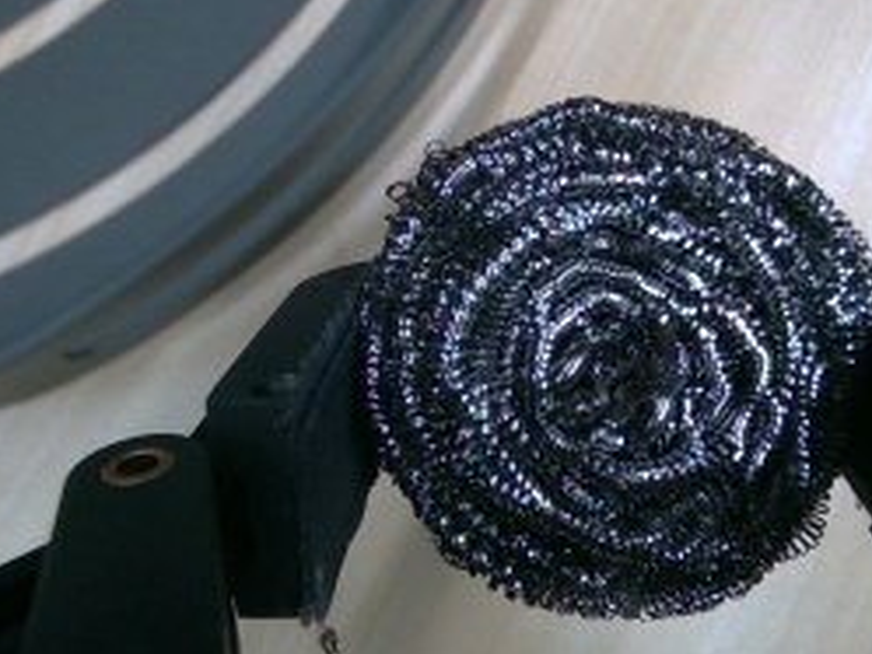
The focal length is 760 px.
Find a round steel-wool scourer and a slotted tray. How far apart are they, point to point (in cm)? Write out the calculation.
Round steel-wool scourer: pixel (621, 295), depth ≈ 7.9 cm
Slotted tray: pixel (190, 103), depth ≈ 16.8 cm
Gap in the image plane ≈ 9.4 cm
Depth gap = 16.8 - 7.9 = 8.9 cm
Distance = √(gap in the image plane² + depth gap²) = √(9.4² + 8.9²) = 12.9 cm
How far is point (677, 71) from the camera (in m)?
0.18
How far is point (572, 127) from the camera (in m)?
0.08
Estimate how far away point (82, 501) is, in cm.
6.2
